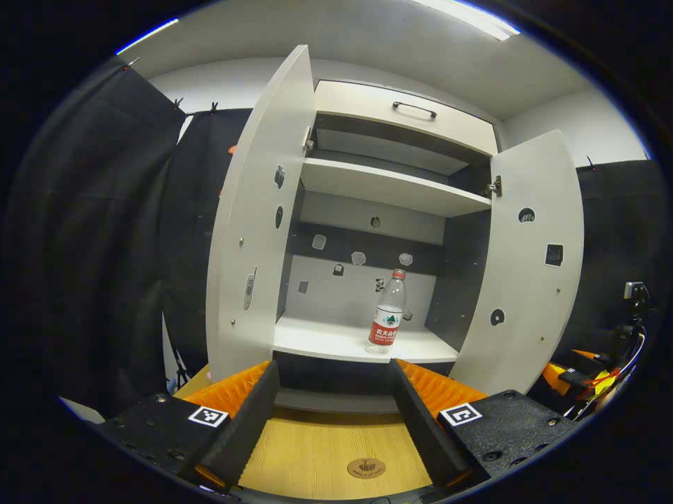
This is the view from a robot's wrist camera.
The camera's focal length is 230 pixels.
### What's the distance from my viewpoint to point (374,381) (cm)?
58.1 cm

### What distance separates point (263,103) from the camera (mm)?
171 mm

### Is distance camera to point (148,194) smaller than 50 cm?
no

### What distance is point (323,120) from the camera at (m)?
0.468 m

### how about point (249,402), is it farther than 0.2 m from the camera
no

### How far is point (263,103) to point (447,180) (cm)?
72.8 cm

